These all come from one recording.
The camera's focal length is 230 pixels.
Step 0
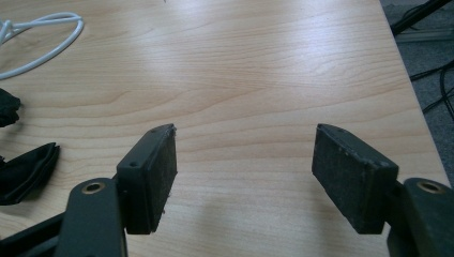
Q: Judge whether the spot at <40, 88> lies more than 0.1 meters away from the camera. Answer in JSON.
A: {"answer": true}
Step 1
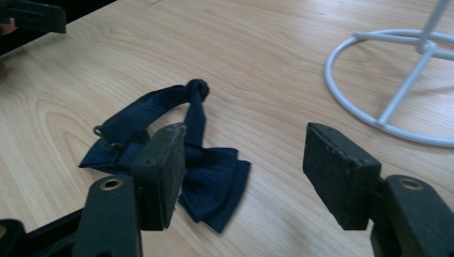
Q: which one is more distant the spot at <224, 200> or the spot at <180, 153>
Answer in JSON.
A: {"answer": "spot at <224, 200>"}
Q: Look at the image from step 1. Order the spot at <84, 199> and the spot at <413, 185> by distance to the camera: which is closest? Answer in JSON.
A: {"answer": "spot at <413, 185>"}
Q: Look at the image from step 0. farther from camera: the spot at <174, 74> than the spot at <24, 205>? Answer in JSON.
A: {"answer": true}
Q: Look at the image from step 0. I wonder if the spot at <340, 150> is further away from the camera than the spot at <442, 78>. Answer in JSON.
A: {"answer": false}
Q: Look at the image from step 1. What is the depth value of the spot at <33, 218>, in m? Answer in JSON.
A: {"answer_m": 0.150}
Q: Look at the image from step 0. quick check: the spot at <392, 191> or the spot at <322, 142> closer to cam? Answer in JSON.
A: {"answer": "spot at <392, 191>"}
